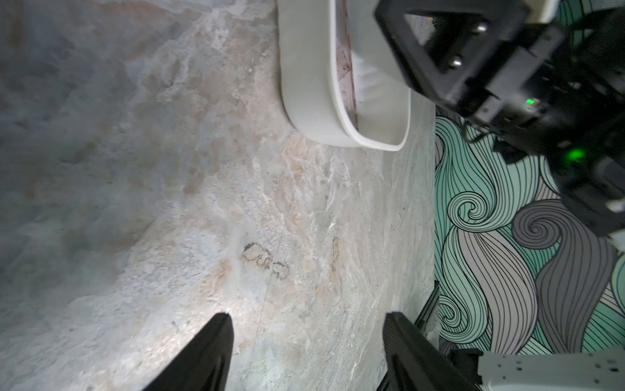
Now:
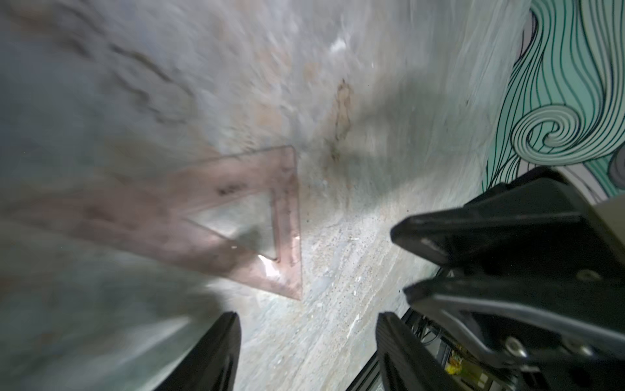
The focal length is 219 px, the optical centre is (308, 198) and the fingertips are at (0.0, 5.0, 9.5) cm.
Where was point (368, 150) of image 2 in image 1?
[348, 260]
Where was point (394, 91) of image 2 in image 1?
[357, 228]
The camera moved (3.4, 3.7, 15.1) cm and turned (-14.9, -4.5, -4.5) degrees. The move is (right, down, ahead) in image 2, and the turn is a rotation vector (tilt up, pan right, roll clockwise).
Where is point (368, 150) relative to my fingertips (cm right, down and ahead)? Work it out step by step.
In image 1: (348, 260)
Lens distortion: small, but non-square pixels can throw off triangulation
Depth ≈ 15.2 cm
Right of the camera = (x - centre x) · depth / focal length = (368 - 308) · 15.2 / 219 = 4.2 cm
Down from the camera = (y - centre y) · depth / focal length = (150 - 198) · 15.2 / 219 = -3.3 cm
Offset = (right, down, depth) - fingertips = (4.2, -3.3, 15.2) - (0.0, 5.0, 9.5) = (4.2, -8.3, 5.7) cm
Is that point where the fingertips would close? no
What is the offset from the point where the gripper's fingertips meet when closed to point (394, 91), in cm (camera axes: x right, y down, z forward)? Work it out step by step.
In image 1: (357, 228)
Lens distortion: small, but non-square pixels can throw off triangulation
Depth ≈ 15.7 cm
Right of the camera ≈ 6.2 cm
Down from the camera ≈ -7.3 cm
Offset = (right, down, depth) - fingertips = (6.2, -7.3, 15.7) - (0.0, 5.0, 9.5) = (6.2, -12.3, 6.2) cm
Is that point where the fingertips would close? no
